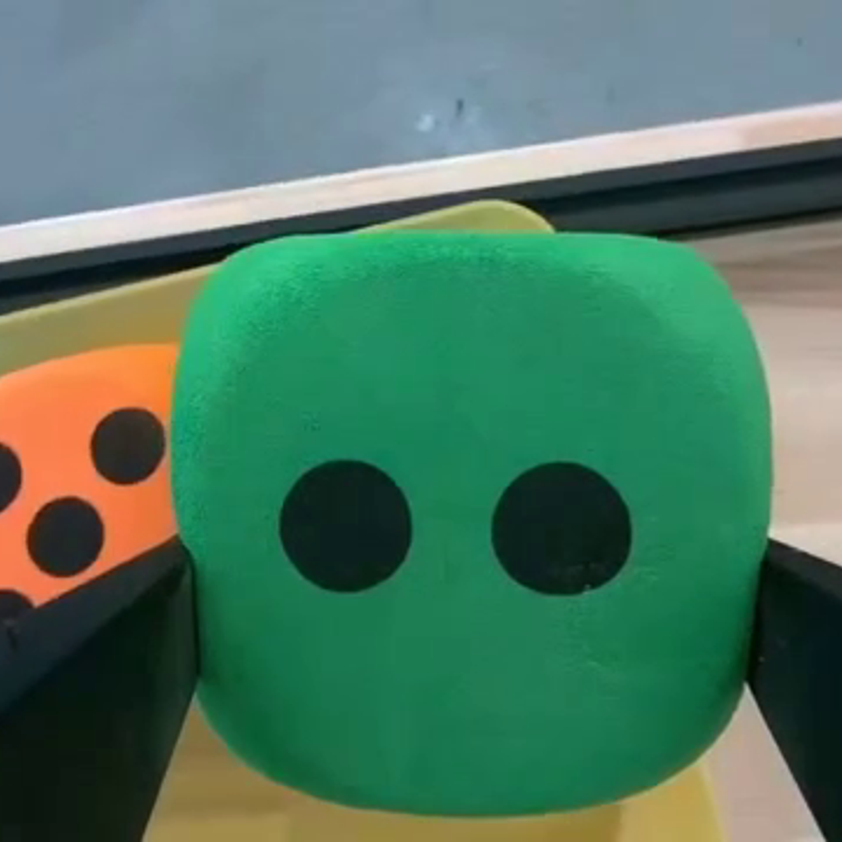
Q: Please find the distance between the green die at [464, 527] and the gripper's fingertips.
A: 1.7 cm
